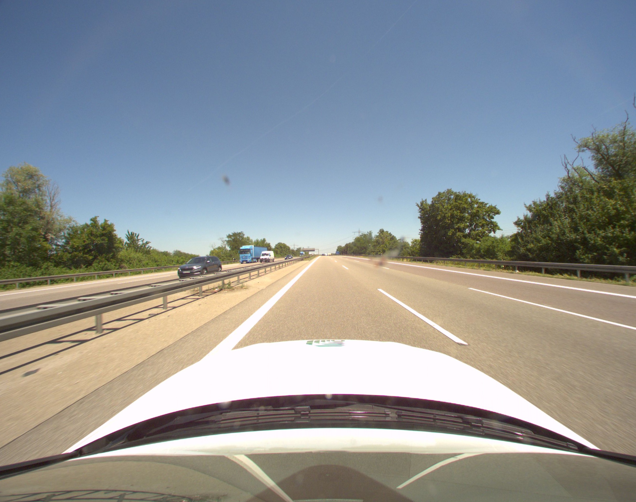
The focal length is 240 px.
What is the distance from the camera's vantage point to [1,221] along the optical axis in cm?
1945

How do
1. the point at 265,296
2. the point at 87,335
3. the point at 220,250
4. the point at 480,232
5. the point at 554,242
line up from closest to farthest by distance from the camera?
1. the point at 87,335
2. the point at 265,296
3. the point at 554,242
4. the point at 480,232
5. the point at 220,250

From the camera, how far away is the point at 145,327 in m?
5.09

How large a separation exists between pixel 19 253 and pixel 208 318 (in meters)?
28.7

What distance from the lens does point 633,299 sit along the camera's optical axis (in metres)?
7.20

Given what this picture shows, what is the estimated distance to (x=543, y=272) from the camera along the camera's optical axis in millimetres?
16423

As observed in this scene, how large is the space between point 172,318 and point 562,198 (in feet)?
78.6

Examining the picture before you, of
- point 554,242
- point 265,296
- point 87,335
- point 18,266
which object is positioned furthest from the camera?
point 18,266

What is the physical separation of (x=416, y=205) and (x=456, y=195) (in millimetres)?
5836

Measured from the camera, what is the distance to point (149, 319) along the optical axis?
19.1 ft

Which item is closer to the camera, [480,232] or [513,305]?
[513,305]

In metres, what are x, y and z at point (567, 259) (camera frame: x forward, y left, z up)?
(15.27, -15.71, -0.64)

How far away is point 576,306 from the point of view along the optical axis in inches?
251

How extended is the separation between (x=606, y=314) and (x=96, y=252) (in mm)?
39228

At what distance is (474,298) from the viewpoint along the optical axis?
298 inches

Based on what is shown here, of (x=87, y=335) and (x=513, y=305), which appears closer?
(x=87, y=335)

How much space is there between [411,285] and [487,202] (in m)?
29.0

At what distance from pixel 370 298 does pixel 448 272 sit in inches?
479

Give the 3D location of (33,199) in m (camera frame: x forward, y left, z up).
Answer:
(24.61, 29.85, 5.11)

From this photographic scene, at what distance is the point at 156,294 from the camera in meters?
6.00

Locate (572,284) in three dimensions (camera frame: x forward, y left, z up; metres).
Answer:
(10.48, -11.03, -1.50)

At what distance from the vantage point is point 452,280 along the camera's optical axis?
12.2 meters

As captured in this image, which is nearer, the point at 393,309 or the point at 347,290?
the point at 393,309
